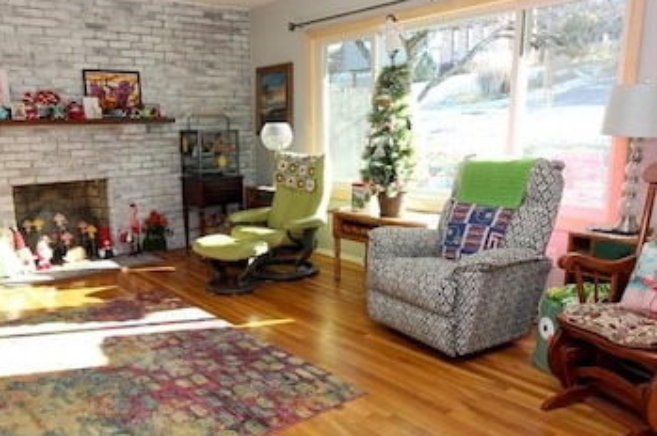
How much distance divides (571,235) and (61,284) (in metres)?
3.75

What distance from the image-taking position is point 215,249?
4.15m

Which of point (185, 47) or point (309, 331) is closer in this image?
point (309, 331)

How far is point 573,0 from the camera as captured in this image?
3683 millimetres

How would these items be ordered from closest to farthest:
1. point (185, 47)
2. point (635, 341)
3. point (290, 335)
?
point (635, 341), point (290, 335), point (185, 47)

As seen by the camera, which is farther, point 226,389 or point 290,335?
point 290,335

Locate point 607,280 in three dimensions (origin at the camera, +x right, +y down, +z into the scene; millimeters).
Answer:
(1383, 325, 2950)

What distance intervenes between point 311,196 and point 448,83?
1.33m

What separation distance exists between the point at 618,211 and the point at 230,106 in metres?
4.06

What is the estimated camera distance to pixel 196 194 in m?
5.59

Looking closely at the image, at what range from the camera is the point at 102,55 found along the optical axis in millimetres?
5274

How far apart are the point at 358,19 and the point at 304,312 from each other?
259cm

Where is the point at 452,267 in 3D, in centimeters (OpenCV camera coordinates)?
(64, 27, 305)

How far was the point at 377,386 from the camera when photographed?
2.73m

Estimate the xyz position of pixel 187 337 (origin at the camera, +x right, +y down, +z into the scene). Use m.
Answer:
(-0.85, 0.72, 3.36)

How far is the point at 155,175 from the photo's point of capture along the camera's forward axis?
571 centimetres

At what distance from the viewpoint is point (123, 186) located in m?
5.50

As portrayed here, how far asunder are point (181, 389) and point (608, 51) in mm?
3064

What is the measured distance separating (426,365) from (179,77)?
406cm

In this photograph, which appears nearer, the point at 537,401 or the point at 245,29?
the point at 537,401

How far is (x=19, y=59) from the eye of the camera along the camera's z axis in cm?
481

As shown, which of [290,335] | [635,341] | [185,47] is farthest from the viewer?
[185,47]

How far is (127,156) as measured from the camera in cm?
550
